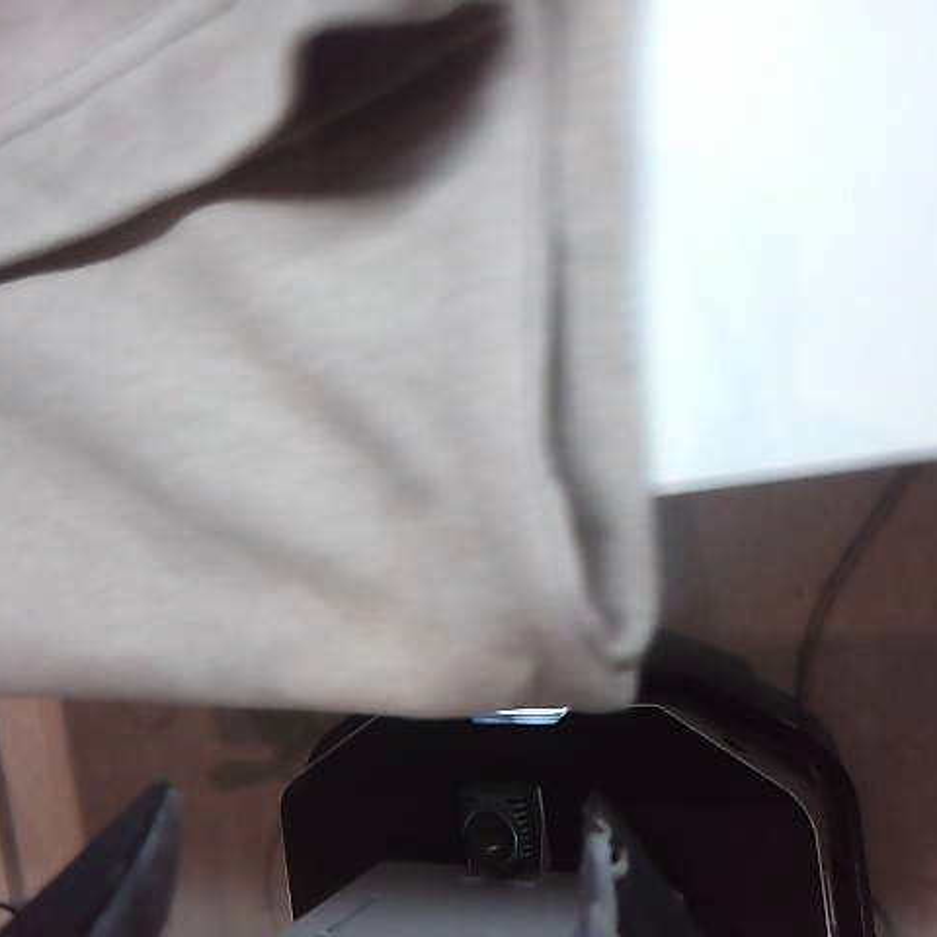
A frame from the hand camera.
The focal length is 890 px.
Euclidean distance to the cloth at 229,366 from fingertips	7.8cm
